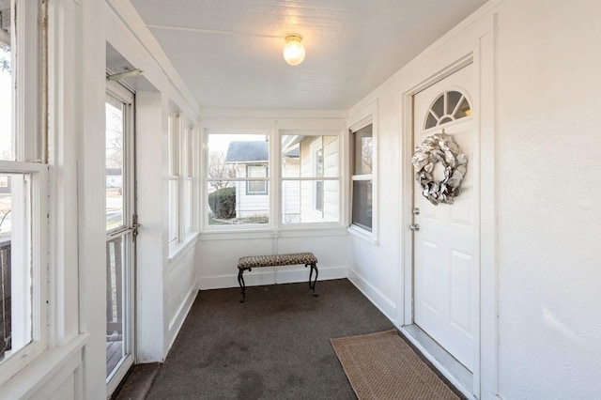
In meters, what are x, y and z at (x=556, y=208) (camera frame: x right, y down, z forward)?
(1.14, 0.04, 1.19)

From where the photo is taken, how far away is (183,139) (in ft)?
9.43

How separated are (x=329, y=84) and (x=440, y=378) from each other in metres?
2.62

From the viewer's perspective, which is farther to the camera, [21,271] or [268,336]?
[268,336]

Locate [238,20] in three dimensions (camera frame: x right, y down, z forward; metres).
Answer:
(-0.38, -1.10, 1.63)

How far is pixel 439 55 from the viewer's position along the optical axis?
1.92 m

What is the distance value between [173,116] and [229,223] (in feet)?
4.96

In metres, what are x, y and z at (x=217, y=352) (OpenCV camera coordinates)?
(-0.67, 1.22, 2.13)

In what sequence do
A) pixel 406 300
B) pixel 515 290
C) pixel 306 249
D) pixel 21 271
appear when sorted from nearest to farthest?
pixel 21 271 < pixel 515 290 < pixel 406 300 < pixel 306 249

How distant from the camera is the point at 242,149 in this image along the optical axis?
3582 millimetres

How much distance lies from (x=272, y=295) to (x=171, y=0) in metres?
2.87

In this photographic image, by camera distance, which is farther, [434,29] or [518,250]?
[434,29]

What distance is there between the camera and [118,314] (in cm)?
182

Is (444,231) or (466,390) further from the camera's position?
(444,231)

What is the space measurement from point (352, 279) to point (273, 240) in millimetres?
1181

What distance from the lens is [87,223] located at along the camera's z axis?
1121 mm

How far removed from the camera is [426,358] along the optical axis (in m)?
2.03

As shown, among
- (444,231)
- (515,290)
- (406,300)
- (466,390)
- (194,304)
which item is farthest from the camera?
(194,304)

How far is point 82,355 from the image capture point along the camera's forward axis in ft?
3.55

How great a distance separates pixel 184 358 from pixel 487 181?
2428 millimetres

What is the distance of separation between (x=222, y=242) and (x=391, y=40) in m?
2.82

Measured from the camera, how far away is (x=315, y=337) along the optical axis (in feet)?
7.64

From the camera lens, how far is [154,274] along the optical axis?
76.8 inches
